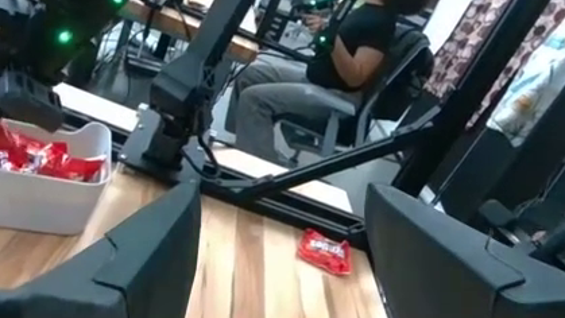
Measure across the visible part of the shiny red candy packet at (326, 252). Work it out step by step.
Physical size ≈ 8.3 cm
Endpoints: (299, 243), (350, 261)
Size in the image = √((350 − 299)² + (261 − 243)²) = 54 px
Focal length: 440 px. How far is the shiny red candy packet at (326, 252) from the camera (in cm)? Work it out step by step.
Depth = focal length × physical size / size in the image = 440 × 8.3 / 54 = 67.6 cm
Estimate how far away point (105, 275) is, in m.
0.061
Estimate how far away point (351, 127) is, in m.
1.906
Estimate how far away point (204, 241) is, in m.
0.585
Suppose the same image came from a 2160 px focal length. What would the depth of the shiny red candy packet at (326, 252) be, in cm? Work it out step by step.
Depth = focal length × physical size / size in the image = 2160 × 8.3 / 54 = 332.0 cm
